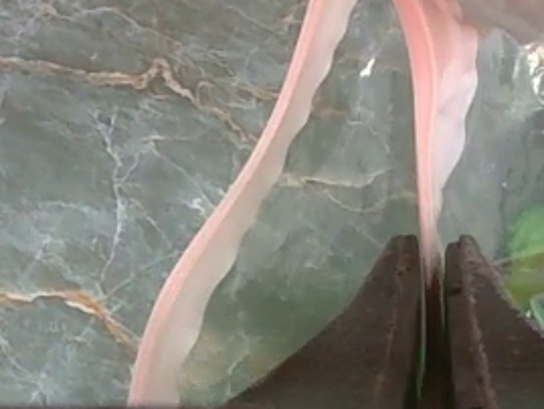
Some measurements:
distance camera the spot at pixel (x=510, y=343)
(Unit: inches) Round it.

4 in

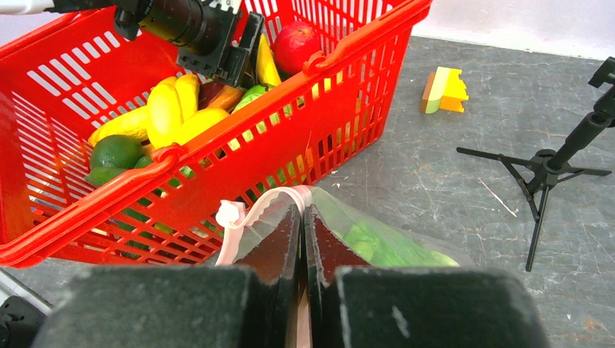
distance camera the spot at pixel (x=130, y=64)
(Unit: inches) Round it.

18 in

